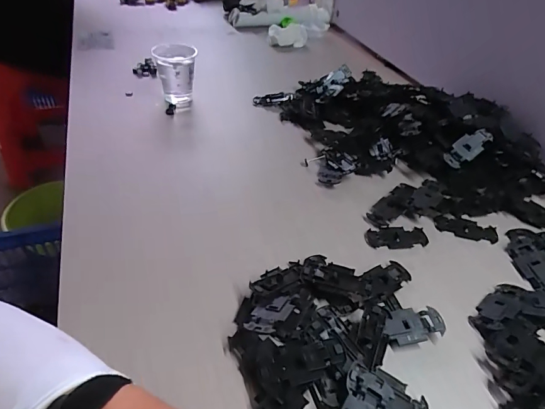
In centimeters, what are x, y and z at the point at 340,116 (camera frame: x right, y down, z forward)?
(10.3, -13.3, 57.5)

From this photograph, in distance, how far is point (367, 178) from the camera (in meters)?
0.48

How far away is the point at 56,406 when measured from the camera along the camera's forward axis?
20.6 centimetres

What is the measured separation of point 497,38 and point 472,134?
3.343 feet

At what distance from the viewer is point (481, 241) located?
0.41m

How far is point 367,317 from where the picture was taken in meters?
0.32

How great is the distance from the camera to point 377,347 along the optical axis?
0.980 feet

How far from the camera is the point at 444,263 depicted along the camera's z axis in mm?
387

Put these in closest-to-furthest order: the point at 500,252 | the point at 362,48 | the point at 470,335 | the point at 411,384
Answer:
1. the point at 411,384
2. the point at 470,335
3. the point at 500,252
4. the point at 362,48

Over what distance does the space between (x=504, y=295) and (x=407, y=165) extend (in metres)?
0.21

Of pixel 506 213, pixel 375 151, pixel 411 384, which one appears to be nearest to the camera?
pixel 411 384

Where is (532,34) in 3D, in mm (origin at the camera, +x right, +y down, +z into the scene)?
(866, -566, 1263)

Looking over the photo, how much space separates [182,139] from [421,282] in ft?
1.22

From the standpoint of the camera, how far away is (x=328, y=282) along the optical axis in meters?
0.34

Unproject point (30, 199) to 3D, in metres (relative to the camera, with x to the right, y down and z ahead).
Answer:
(-0.795, -0.016, 1.247)

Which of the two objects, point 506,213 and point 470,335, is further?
point 506,213

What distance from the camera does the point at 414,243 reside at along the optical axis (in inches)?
15.87

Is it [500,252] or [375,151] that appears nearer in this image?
[500,252]

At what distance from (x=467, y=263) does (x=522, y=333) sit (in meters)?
0.09

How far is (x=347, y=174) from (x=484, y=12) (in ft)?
3.42

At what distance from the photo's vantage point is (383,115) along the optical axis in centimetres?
54.1

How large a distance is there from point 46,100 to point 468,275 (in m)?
1.93

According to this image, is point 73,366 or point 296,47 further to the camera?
point 296,47
